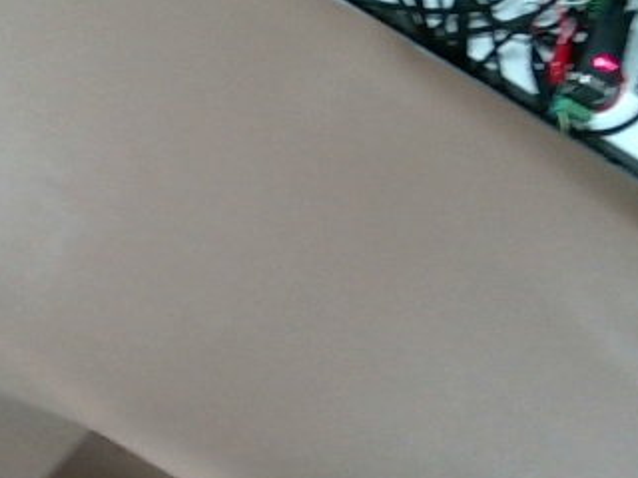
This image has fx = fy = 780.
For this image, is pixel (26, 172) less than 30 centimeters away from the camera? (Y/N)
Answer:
N
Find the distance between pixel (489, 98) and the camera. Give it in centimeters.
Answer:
59
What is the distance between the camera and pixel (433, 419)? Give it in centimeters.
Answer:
55
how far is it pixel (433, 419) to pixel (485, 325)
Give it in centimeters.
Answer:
8
